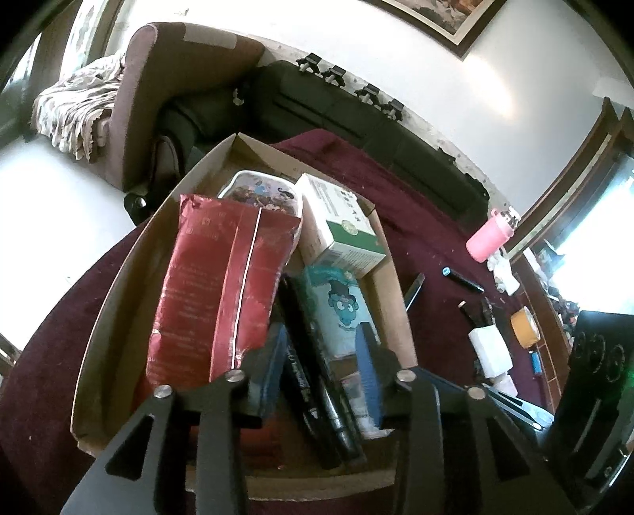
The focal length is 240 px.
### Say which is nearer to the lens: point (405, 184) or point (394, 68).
Going with point (405, 184).

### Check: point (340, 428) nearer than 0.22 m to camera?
Yes.

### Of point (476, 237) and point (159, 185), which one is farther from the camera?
Point (159, 185), it's more distant.

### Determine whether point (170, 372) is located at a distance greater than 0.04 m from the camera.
Yes.

